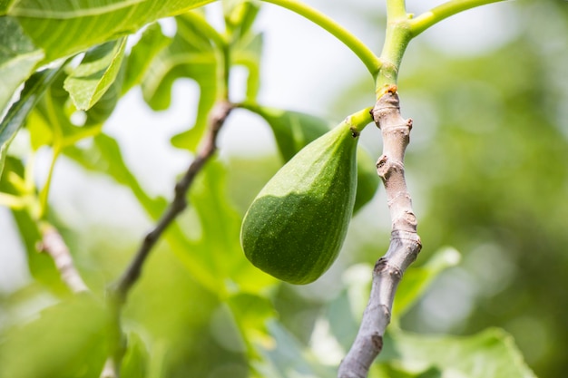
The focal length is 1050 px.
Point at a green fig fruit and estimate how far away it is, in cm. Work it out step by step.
Position in the image: (304, 210)
Opposite edges: (269, 274), (349, 125)
Size in the image = sqrt((349 - 269)^2 + (274 - 125)^2) = 169 px
True size ≈ 5.7 cm
Depth = focal length * true size / size in the image = 1050 * 5.7 / 169 = 35.4 cm
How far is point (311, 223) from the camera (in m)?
0.35
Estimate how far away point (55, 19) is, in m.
0.32
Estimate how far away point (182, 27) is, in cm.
48.7
